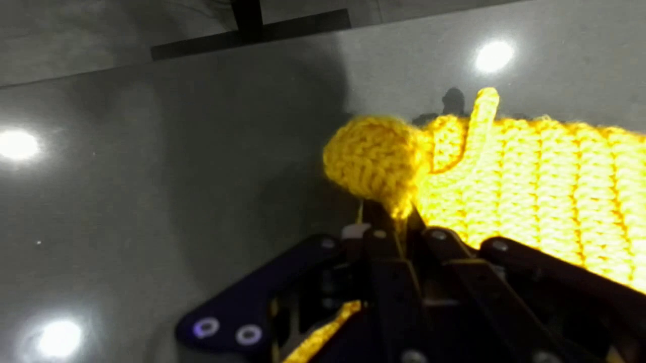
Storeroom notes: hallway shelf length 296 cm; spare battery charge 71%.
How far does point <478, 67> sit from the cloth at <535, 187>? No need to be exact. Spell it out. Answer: Nine centimetres.
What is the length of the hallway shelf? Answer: The hallway shelf is 296 cm long.
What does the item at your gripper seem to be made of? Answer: It seems to be made of knitted or crocheted yarn.
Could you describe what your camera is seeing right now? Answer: My dark gripper is at a bright yellow knitted item on a smooth grey surface that reflects several lights.
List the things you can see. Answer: Yellow knitted item, grey surface, dark gripper, light reflections, floor
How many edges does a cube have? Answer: 12 edges
